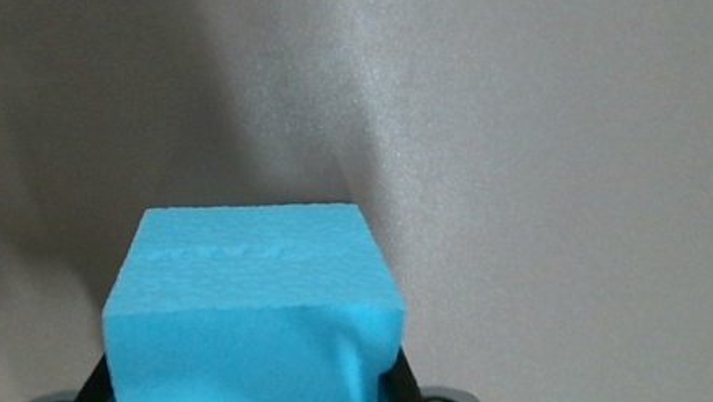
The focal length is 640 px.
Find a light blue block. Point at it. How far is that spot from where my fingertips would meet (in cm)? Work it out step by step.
Where the fingertips would meet: at (258, 360), depth ≈ 16.4 cm
Light blue block: at (254, 319), depth ≈ 12.4 cm
Forward = object depth - fingertip depth = 12.4 - 16.4 = -4.0 cm
Right of the fingertips ≈ 0.2 cm
Down from the fingertips ≈ -2.3 cm
Total distance = √(forward² + right² + down²) = √((-4.0)² + 0.2² + (-2.3)²) = 4.6 cm
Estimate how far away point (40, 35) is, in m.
0.159
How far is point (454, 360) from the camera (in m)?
0.192
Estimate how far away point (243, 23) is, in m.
0.164
